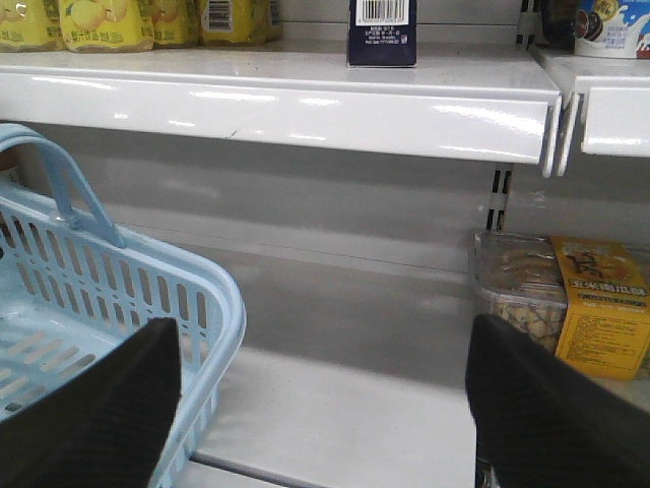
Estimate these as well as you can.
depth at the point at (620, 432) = 7 centimetres
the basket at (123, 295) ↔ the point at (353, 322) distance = 27 centimetres
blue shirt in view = NO
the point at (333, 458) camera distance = 42 centimetres
